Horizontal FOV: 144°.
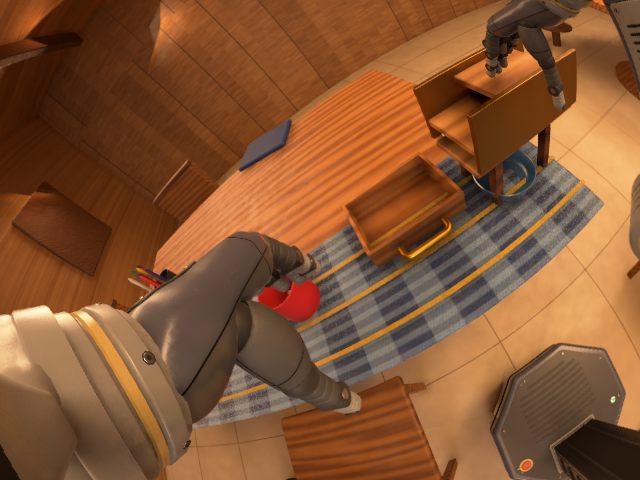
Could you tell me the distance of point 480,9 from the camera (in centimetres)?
229.6

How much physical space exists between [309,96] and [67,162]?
360.0cm

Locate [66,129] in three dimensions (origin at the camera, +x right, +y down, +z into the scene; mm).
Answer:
(-3714, -1619, 2133)

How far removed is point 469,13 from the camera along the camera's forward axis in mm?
2379

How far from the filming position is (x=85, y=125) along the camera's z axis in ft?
7.416

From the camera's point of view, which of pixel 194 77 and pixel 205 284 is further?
pixel 194 77

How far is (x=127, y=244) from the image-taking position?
8.845ft

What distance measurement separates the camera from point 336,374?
1.430 feet

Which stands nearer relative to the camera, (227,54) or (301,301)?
(301,301)

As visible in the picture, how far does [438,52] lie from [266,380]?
3382 mm

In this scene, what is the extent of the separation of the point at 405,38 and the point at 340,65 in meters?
1.108

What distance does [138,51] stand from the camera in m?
1.962

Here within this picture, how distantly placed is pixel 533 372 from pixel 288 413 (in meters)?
1.234

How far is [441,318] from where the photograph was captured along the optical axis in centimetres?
38.3

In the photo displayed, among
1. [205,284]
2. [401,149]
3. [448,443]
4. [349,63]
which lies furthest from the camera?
[349,63]

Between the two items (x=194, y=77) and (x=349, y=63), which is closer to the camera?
(x=194, y=77)

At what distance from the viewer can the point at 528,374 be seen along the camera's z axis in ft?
1.804

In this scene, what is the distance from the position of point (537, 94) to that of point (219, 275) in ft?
1.479

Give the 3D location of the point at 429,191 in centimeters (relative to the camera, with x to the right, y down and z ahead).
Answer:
(24.0, -10.6, 51.7)

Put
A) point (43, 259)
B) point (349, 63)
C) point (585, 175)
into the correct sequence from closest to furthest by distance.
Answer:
1. point (585, 175)
2. point (43, 259)
3. point (349, 63)

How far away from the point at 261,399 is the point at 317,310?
0.250 m

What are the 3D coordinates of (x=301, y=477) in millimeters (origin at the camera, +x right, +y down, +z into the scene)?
(-63, 803, 593)

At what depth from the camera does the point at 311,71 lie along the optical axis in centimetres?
287.6
